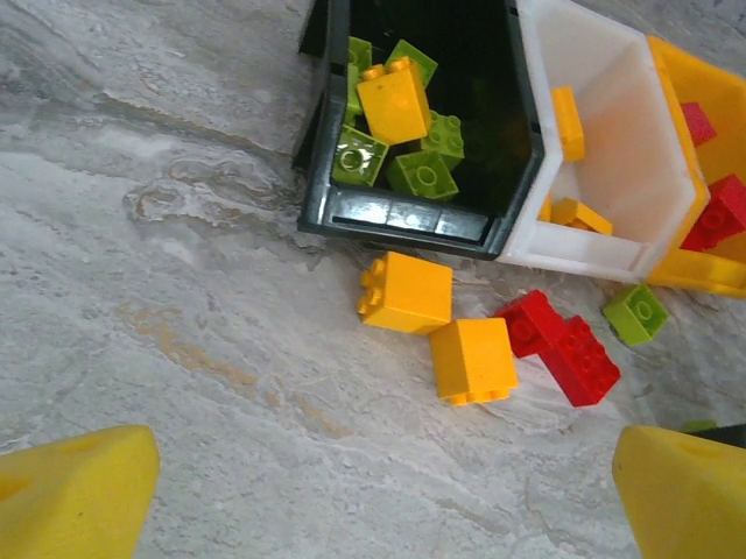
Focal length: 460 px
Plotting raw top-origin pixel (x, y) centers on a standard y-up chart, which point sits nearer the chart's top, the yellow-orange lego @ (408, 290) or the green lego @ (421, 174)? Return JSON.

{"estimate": "the yellow-orange lego"}

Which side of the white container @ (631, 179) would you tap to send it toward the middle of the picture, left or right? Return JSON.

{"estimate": "right"}

